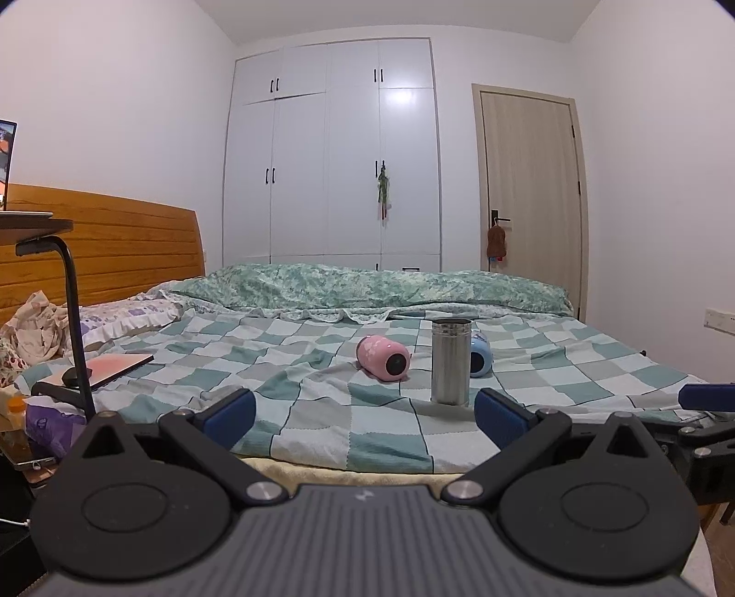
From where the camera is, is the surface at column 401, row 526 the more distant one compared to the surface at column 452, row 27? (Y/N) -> N.
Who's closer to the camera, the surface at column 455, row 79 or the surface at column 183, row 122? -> The surface at column 183, row 122.
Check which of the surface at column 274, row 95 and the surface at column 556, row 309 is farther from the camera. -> The surface at column 274, row 95.
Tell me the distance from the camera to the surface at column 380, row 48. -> 2.1 metres.
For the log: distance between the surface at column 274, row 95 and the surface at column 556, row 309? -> 2.5 metres.
